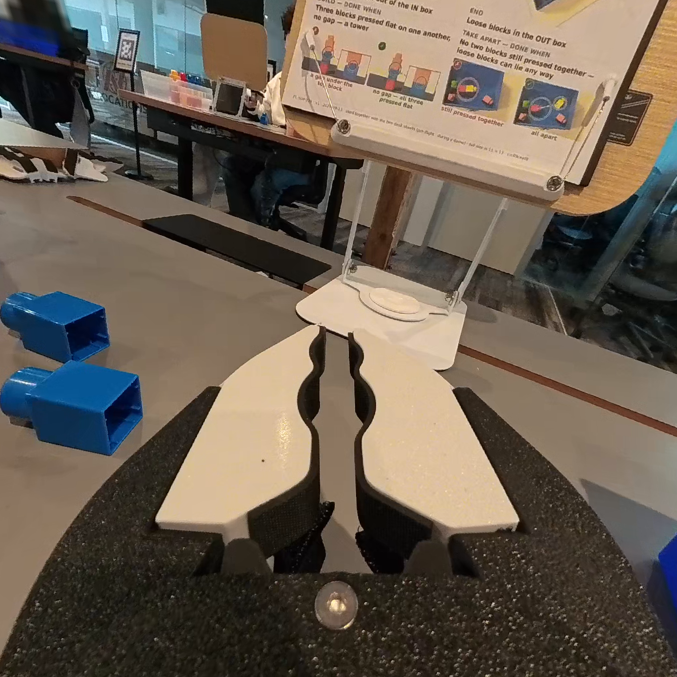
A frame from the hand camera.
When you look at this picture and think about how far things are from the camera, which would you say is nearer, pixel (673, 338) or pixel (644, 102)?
pixel (644, 102)

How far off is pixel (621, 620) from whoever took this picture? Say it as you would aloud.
two inches

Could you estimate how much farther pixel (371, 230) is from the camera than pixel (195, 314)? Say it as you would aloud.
eighty-seven inches

